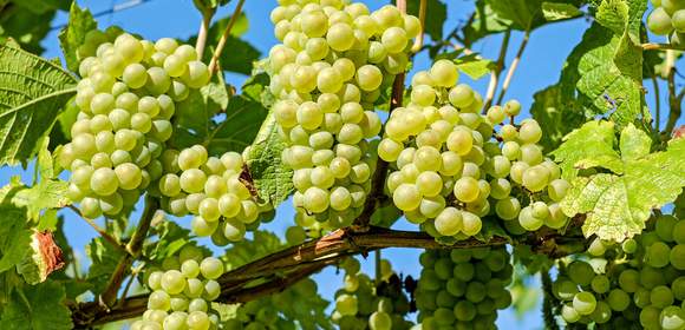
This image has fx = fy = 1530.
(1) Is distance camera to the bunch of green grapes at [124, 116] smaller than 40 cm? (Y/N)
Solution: N
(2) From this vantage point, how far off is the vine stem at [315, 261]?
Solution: 97.7 cm
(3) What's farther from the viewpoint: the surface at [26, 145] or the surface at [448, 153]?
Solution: the surface at [26, 145]
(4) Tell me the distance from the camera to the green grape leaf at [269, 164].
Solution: 93.3 cm
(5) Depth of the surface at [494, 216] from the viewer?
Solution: 90.8 cm
